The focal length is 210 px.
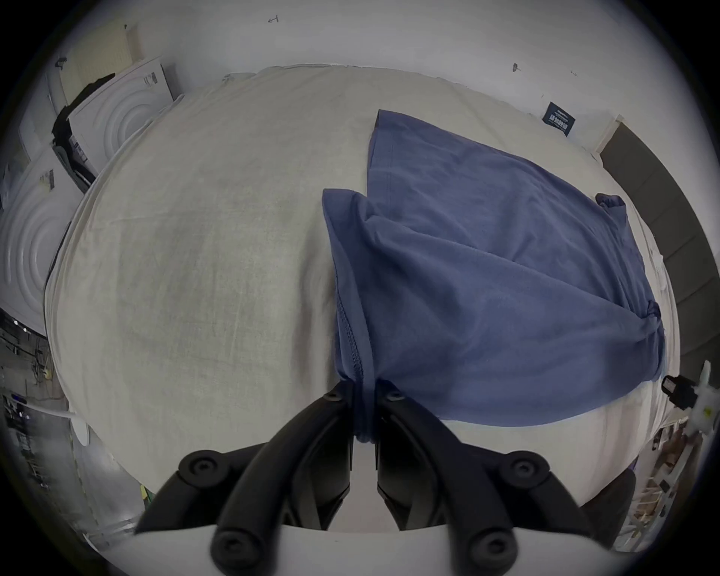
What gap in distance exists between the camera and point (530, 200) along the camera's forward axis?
0.187m

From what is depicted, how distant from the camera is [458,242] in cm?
16.0

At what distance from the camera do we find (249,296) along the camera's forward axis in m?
0.139

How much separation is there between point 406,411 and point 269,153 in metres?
0.268

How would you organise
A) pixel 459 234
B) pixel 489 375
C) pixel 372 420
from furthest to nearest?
pixel 459 234 > pixel 489 375 > pixel 372 420

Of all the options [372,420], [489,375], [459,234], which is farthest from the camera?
[459,234]

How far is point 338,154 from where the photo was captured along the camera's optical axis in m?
0.198

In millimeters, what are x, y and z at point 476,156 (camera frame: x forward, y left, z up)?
(208, -145, 166)

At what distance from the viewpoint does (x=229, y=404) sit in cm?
11.2

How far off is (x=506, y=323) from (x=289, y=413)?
0.169 meters

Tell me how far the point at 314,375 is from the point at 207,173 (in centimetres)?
25.5

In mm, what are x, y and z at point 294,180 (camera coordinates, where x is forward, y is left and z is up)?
(180, 62, 102)

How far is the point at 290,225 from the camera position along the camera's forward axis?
6.32 inches

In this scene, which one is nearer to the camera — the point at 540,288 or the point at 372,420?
the point at 372,420

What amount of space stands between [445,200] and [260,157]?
0.205 meters

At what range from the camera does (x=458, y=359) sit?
13.1 centimetres

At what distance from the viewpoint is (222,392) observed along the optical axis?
11.5 centimetres

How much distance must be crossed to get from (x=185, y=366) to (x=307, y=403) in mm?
99

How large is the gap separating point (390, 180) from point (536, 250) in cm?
16.2

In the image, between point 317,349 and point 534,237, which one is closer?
point 317,349

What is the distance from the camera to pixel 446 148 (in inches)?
8.12

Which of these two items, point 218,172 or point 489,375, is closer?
point 489,375

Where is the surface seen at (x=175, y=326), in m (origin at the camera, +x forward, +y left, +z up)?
(0.126, 0.147, -0.030)
